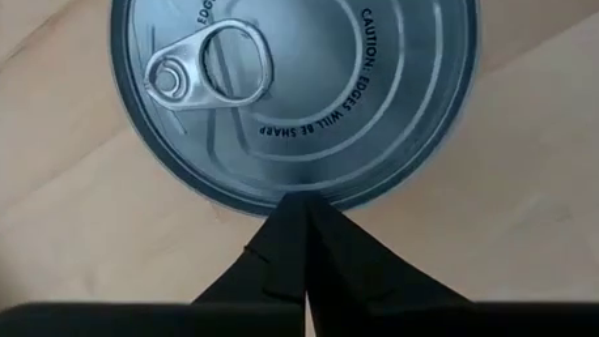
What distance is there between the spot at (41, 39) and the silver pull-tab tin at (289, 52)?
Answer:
10 centimetres
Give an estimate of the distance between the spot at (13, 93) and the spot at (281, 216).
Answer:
13 centimetres
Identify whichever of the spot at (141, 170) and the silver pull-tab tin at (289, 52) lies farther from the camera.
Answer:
the spot at (141, 170)
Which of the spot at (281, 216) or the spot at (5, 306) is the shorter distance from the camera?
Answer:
the spot at (281, 216)
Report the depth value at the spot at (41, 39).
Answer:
15 centimetres
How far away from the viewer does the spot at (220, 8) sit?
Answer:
12 centimetres
